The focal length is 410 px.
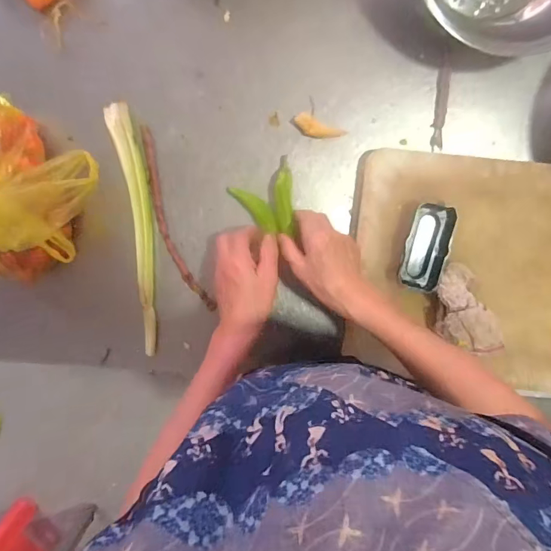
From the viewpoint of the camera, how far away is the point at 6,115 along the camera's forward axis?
478mm

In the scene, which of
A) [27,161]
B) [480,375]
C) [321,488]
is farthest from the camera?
[27,161]

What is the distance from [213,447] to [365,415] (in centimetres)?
10.1

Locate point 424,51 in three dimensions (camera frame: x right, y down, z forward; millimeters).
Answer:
(189, -285, 525)

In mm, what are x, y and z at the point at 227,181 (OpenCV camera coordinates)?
(-65, -126, 556)

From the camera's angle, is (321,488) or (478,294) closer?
(321,488)

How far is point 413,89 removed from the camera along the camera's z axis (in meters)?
0.534

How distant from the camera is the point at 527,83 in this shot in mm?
518

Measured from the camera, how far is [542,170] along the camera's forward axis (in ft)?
1.723

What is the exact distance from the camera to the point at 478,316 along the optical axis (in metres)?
0.505

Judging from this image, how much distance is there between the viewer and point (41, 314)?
0.570 m

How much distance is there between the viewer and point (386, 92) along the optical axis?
1.765 feet

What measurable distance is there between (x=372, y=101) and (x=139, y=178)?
0.319 metres

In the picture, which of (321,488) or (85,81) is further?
(85,81)

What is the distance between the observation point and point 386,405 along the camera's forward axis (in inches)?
10.68

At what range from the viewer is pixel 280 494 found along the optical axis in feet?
0.755

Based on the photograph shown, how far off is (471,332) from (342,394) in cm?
30.2

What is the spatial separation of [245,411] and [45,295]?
402 mm

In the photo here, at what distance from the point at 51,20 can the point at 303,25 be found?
0.312 m

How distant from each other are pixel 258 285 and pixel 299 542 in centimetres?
29.1

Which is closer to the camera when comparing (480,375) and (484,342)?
(480,375)

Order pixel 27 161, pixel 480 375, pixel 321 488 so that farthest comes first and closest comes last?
pixel 27 161
pixel 480 375
pixel 321 488

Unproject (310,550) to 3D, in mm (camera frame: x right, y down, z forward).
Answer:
(17, 134, 203)
